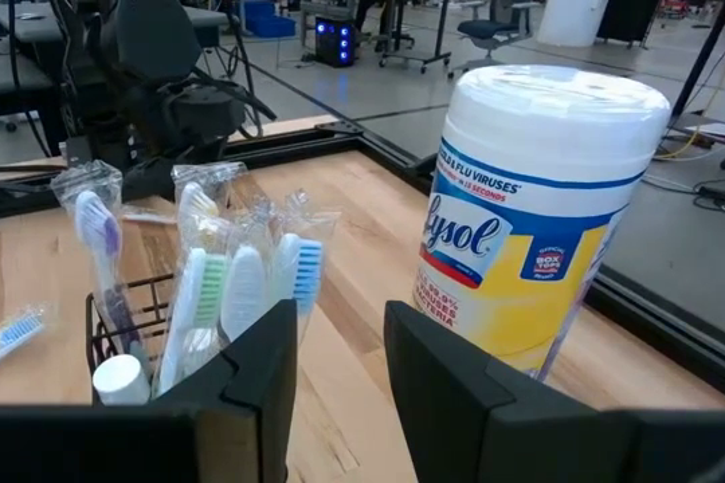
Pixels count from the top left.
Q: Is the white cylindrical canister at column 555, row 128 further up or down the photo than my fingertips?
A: Up
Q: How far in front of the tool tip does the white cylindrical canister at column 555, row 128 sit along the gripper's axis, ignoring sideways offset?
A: 11.1 cm
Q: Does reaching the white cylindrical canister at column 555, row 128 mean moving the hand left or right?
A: Right
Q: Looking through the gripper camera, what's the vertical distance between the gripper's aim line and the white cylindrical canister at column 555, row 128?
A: Up 3.5 cm
